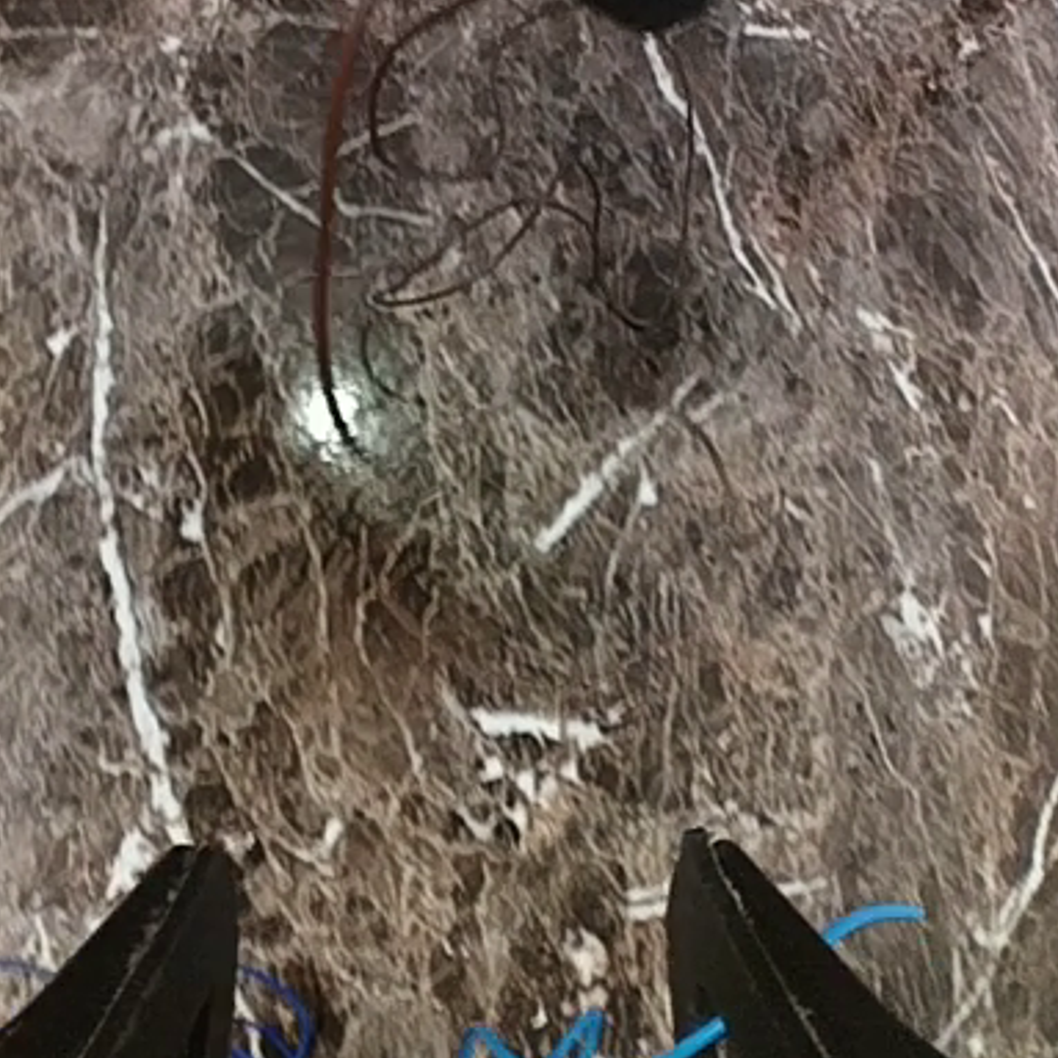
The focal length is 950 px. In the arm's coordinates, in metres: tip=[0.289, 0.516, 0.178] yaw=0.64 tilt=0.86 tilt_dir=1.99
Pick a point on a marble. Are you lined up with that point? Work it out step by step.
Marble: at (791, 517)
Where the gripper would land if lowered vertically: (313, 824)
Error right in the picture ≈ 0.155 m
Error up in the picture ≈ 0.094 m
Picture right, in the arm's axes = (cos(yaw), sin(yaw)) = (cos(0.64), sin(0.64)) = (0.802, 0.597)
Picture up, in the arm's axes = (-sin(yaw), cos(yaw)) = (-0.597, 0.802)
Move = error right × picture right + error up × picture up = 0.155 × (0.802, 0.597) + 0.094 × (-0.597, 0.802) = (0.068, 0.168) m
Goal = tip + move = (0.289, 0.516) + (0.068, 0.168) = (0.357, 0.684) m
Distance to move = √(0.068² + 0.168²) = 0.181 m
Lined up (within 0.02 m)? 0.181 ≥ 0.02, so no
